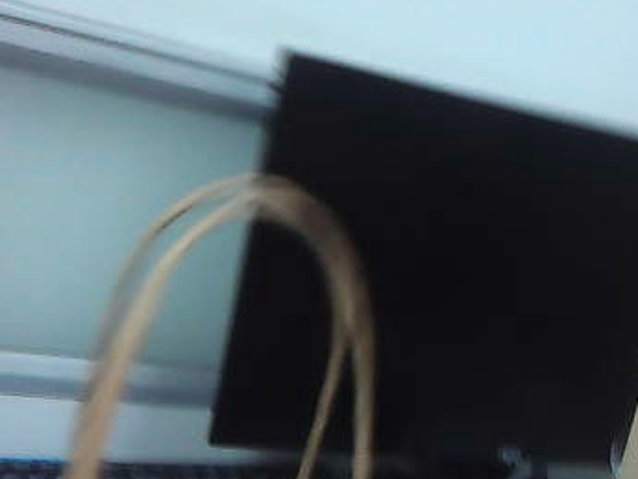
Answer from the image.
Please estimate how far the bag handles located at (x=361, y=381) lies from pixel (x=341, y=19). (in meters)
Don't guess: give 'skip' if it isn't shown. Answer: 0.315
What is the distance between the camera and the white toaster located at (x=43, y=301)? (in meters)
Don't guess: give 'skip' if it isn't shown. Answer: skip
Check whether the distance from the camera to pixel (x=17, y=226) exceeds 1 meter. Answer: Nope.
